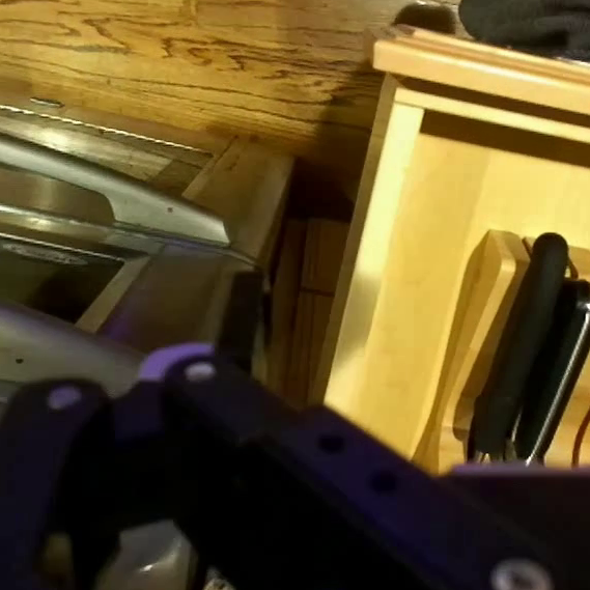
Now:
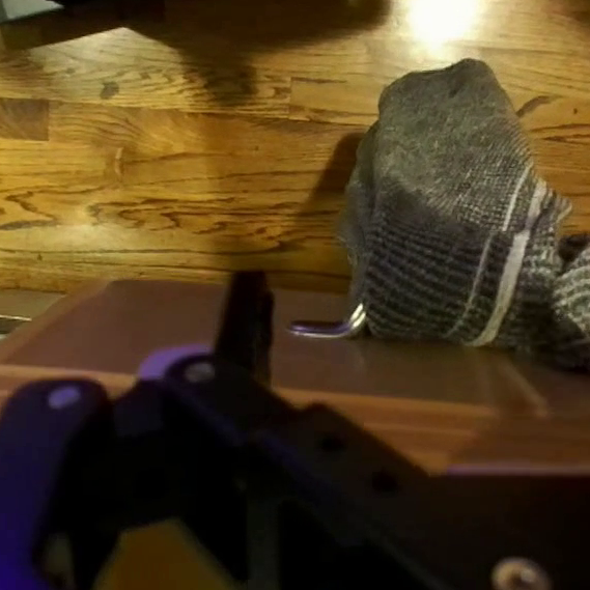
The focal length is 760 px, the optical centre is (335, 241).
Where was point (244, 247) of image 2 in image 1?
[300, 96]
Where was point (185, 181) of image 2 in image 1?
[254, 28]
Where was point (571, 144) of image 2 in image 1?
out of view
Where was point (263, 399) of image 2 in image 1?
on the gripper
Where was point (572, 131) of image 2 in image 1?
out of view
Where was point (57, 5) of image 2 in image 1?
out of view
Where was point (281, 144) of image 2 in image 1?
[348, 5]
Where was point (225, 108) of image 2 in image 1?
out of view
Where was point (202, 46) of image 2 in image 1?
out of view
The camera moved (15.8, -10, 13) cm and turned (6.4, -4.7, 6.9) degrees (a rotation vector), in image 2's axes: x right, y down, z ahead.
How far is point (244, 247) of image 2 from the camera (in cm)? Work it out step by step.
Match in image 1: (300, 96)
Lens distortion: small
Corrected for the turn = (300, 96) rotated by (-6.4, 4.7, -6.9) degrees = (351, 184)
Disparity in x = 351 − 244 = 107 px
Pixels from centre = 351 − 335 = 16 px
Depth = (focal length × move right − pixels from centre × move ahead) / disparity = (760 × 15.8 − 16 × 13) / 107 = (12008 − 208) / 107 = 11800 / 107 = 110.3 cm
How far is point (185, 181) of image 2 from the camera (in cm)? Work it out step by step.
Match in image 1: (254, 28)
Lens distortion: small
Corrected for the turn = (254, 28) rotated by (-6.4, 4.7, -6.9) degrees = (299, 125)
Disparity in x = 299 − 185 = 114 px
Pixels from centre = 299 − 335 = -36 px
Depth = (focal length × move right − pixels from centre × move ahead) / disparity = (760 × 15.8 − (-36) × 13) / 114 = (12008 − (-468)) / 114 = 12476 / 114 = 109.4 cm
